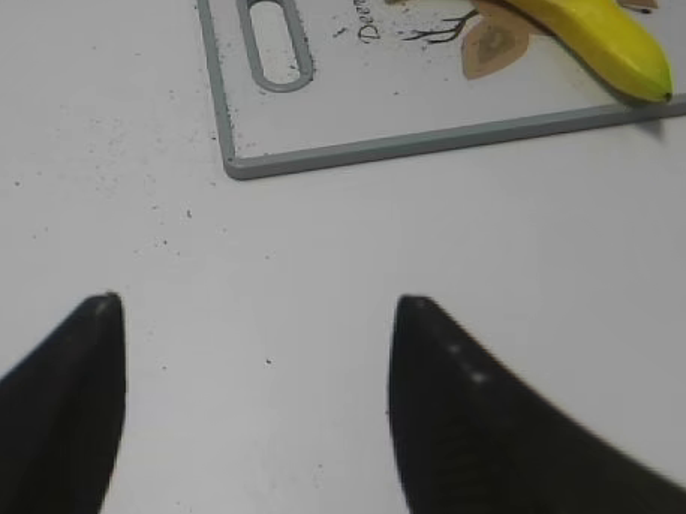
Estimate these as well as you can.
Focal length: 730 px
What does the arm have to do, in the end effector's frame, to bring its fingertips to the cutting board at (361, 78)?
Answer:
70 mm to the right, 46 mm down and 353 mm forward
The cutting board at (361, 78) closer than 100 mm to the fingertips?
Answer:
no
